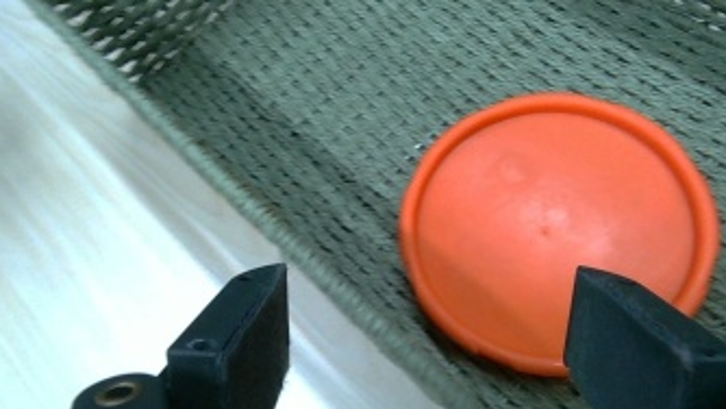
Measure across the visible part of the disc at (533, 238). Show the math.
Actual size ≈ 14.7 cm
Edges: (418, 295), (691, 161)
Size in the image = √((691 − 418)² + (295 − 161)²) = 304 px
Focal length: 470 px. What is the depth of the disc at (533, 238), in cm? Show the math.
Distance = focal length × actual size ÷ size in the image = 470 × 14.7 ÷ 304 = 22.7 cm
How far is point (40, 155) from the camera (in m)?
0.346
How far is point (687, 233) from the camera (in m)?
0.223
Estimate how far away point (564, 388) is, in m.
0.227
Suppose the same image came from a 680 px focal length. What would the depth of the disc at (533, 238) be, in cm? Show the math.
Distance = focal length × actual size ÷ size in the image = 680 × 14.7 ÷ 304 = 32.9 cm
